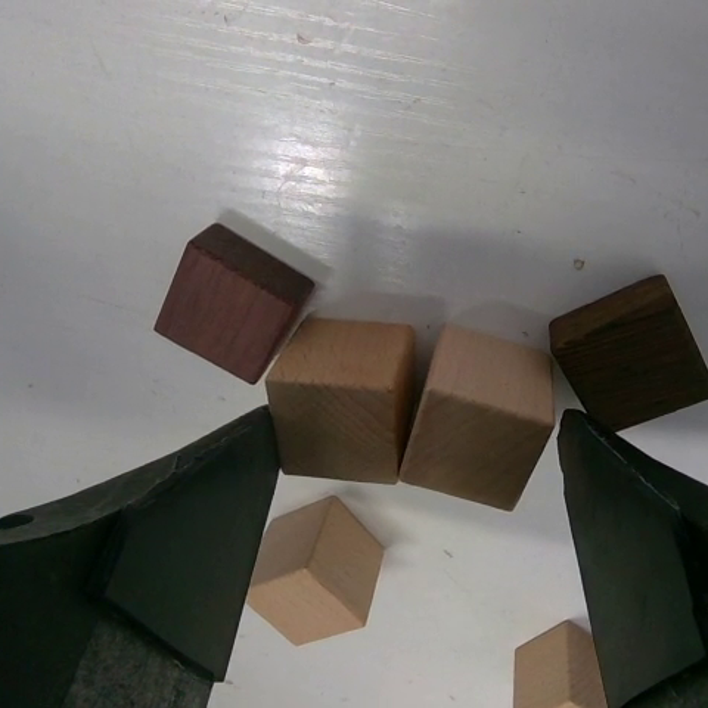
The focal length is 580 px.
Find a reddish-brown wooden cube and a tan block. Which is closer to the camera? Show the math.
Reddish-brown wooden cube: pixel (232, 306), depth: about 13.9 cm
Tan block: pixel (317, 567), depth: about 17.0 cm
Compare the depths: 13.9 < 17.0
Closer: reddish-brown wooden cube
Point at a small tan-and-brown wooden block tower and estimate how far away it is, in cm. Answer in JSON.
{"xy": [341, 384], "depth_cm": 13.0}
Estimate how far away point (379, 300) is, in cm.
14.9
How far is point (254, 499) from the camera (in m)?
0.130
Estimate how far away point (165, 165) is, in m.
0.138
